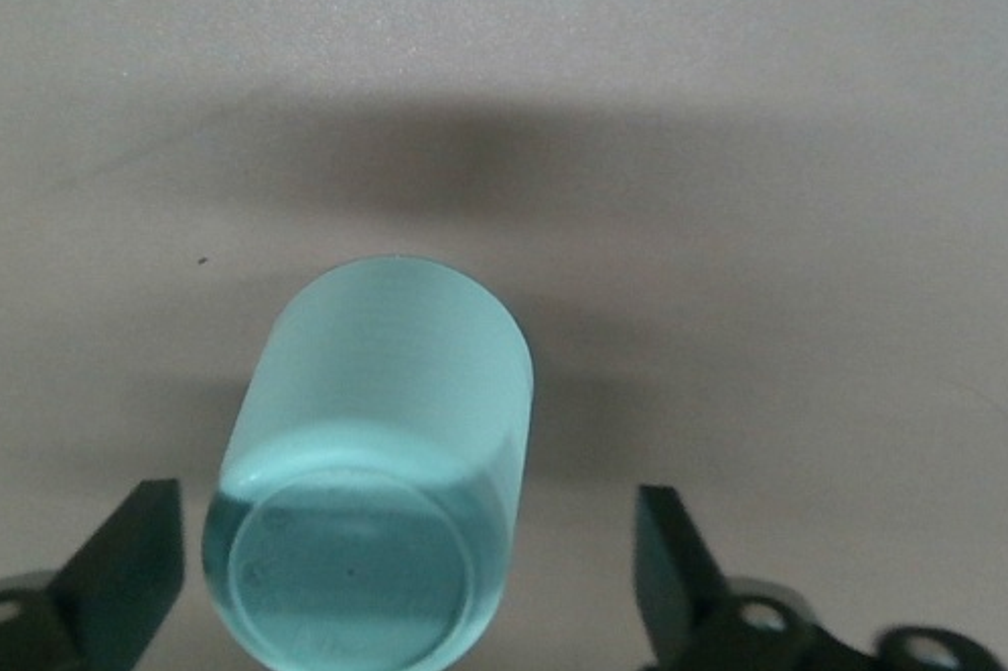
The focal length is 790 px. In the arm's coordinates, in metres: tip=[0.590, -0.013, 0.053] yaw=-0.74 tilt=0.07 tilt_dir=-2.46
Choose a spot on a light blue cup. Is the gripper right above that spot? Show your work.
Light blue cup: pixel (357, 532)
Going straight down, the gripper lands at: (417, 505)
Error right in the picture ≈ -0.009 m
Error up in the picture ≈ 0.011 m (measured in the arm's xy plane; from this camera angle, the point appears below the landing spot)
Picture right, in the arm's axes = (cos(yaw), sin(yaw)) = (cos(-0.74), sin(-0.74)) = (0.738, -0.674)
Picture up, in the arm's axes = (-sin(yaw), cos(yaw)) = (0.674, 0.738)
Move = error right · picture right + error up · picture up = -0.009 · (0.738, -0.674) + 0.011 · (0.674, 0.738) = (0.001, 0.014) m
Target = tip + move = (0.590, -0.013) + (0.001, 0.014) = (0.591, 0.001) m
Length of the move = √(0.001² + 0.014²) = 0.014 m
Lined up (within 0.02 m)? 0.014 < 0.02, so yes
